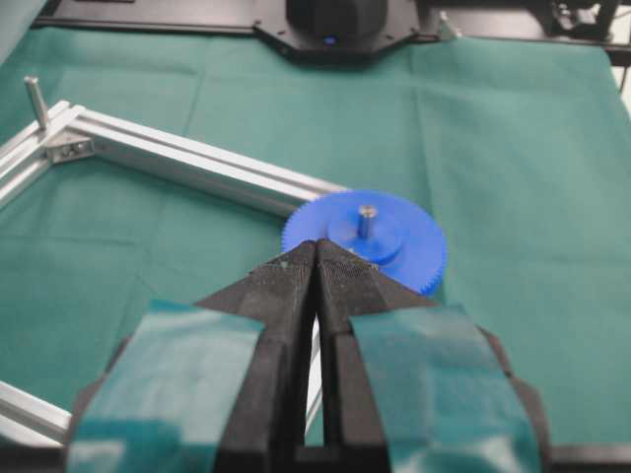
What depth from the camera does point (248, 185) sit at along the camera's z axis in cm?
51.2

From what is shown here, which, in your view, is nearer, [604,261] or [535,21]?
[604,261]

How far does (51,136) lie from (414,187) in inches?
12.55

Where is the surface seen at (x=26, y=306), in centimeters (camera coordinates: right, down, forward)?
(-20.0, 5.3, 44.8)

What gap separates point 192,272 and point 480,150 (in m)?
0.294

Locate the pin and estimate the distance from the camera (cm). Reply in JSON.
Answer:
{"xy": [367, 220], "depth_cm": 38.6}

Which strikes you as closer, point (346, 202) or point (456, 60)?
point (346, 202)

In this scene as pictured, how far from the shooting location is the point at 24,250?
0.486 meters

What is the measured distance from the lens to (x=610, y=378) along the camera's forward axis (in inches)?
16.45

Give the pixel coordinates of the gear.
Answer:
(409, 258)

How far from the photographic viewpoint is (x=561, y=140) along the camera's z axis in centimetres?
60.1

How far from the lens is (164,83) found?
65.6 centimetres

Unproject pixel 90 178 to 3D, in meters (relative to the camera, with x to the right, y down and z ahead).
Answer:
(-0.187, -0.047, 0.546)

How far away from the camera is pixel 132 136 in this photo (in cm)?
55.4

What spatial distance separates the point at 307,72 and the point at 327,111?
0.076 metres

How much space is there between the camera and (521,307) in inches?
18.02

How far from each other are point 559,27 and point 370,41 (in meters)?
0.248

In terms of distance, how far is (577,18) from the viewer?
0.768 meters
